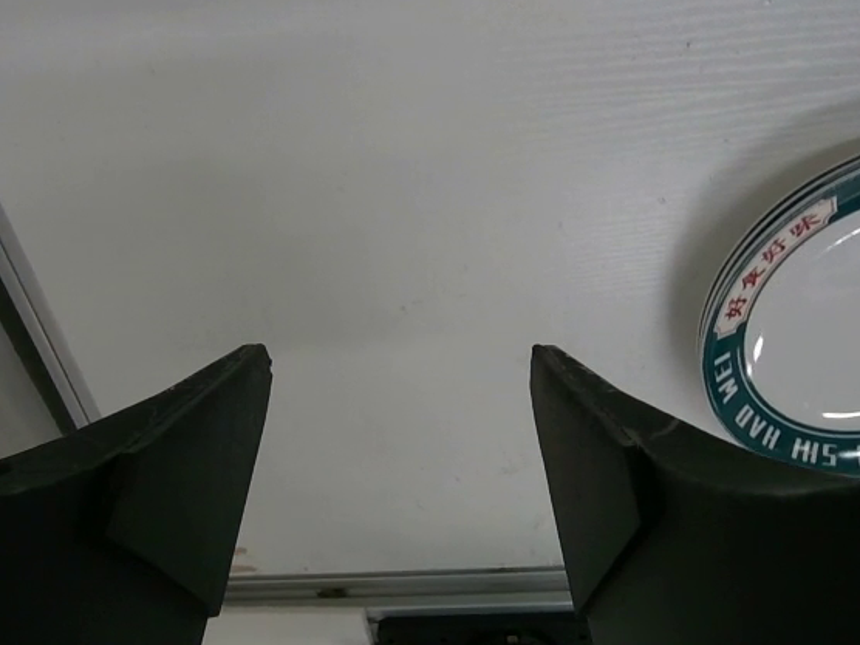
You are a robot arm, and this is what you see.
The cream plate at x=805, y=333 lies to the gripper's right.
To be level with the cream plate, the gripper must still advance 9.1 cm.
